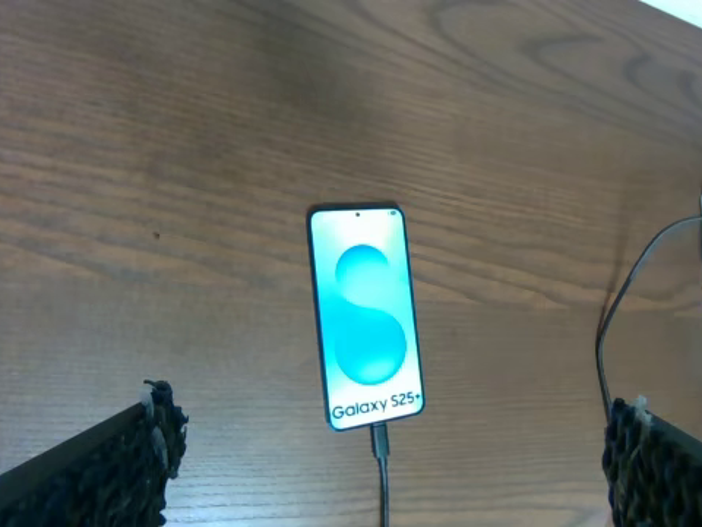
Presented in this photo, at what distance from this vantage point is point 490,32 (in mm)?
424

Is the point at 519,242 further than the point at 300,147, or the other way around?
the point at 519,242

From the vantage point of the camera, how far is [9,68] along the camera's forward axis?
30.3cm

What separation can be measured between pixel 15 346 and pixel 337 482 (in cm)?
21.6

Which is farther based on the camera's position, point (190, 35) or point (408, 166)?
point (408, 166)

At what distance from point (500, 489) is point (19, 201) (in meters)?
0.394

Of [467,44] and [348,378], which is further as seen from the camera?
[467,44]

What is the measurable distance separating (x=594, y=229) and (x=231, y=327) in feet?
1.125

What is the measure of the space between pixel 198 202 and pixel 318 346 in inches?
5.01

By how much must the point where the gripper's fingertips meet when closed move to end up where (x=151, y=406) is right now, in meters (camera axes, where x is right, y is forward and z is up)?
(-0.047, 0.002, 0.006)

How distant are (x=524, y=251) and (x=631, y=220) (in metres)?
0.143

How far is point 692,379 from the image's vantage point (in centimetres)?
46.1

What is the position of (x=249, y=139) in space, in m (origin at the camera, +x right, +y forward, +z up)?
(-0.071, 0.343, 0.087)

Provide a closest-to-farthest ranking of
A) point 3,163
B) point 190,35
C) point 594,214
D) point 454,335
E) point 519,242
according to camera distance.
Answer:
point 3,163 < point 190,35 < point 454,335 < point 519,242 < point 594,214

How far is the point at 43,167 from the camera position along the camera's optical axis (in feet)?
0.992

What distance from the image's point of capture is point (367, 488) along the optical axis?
342 mm

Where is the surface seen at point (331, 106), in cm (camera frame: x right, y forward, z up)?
(-1.4, 36.6, 12.0)

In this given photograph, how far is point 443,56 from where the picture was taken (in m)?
0.405

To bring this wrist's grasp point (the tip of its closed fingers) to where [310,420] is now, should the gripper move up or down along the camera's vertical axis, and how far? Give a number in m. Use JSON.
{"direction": "down", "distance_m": 0.076}

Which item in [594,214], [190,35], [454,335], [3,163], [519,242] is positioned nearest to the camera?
[3,163]

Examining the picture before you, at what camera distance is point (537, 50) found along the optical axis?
0.441 m

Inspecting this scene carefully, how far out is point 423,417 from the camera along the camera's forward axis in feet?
1.187

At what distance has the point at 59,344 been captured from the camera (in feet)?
0.968

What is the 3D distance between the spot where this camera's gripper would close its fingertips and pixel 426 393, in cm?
28.3

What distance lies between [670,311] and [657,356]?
52mm

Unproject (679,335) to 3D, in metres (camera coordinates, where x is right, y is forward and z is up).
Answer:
(0.343, 0.462, -0.076)

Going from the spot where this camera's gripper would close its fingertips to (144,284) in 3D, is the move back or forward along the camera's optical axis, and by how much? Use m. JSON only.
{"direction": "forward", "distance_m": 0.217}
